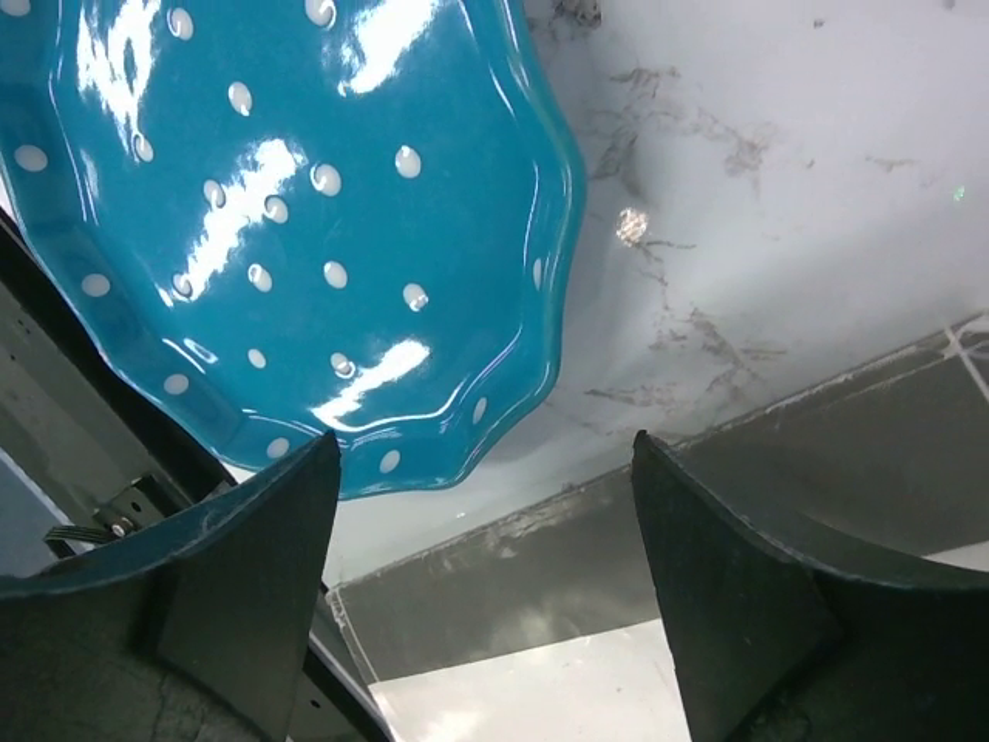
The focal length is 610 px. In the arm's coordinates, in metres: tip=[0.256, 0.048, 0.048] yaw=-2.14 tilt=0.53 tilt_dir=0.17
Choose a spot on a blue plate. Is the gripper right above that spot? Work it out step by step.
Blue plate: pixel (300, 209)
Where the gripper would land: (508, 421)
Offset right in the picture ≈ -0.070 m
Offset up in the picture ≈ 0.049 m
Picture right, in the arm's axes = (cos(yaw), sin(yaw)) = (cos(-2.14), sin(-2.14)) = (-0.539, -0.842)
Picture up, in the arm's axes = (-sin(yaw), cos(yaw)) = (0.842, -0.539)
Move = offset right * picture right + offset up * picture up = -0.070 * (-0.539, -0.842) + 0.049 * (0.842, -0.539) = (0.079, 0.033) m
New position = tip + move = (0.256, 0.048) + (0.079, 0.033) = (0.335, 0.081) m
Distance to move = sqrt(0.079^2 + 0.033^2) = 0.086 m
Lined up (within 0.02 m)? 0.086 >= 0.02, so no
